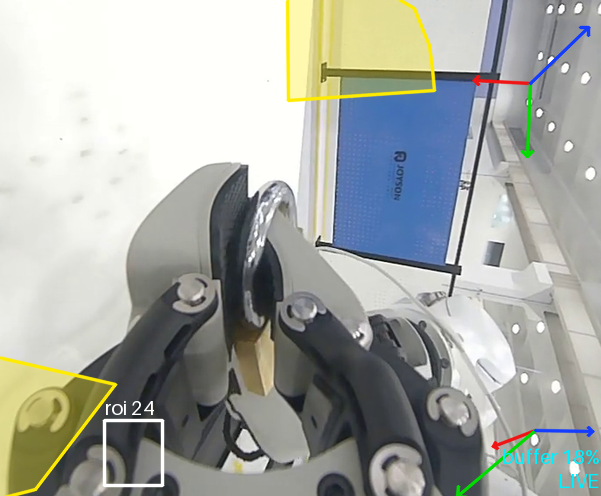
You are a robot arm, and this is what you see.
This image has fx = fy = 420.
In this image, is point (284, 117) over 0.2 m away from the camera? yes
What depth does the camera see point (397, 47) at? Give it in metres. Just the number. 2.65
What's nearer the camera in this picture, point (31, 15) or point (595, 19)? point (31, 15)
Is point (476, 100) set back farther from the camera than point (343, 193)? no
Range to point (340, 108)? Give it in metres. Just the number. 3.00
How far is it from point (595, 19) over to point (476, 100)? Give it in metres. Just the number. 9.87
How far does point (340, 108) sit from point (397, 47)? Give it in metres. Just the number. 0.56
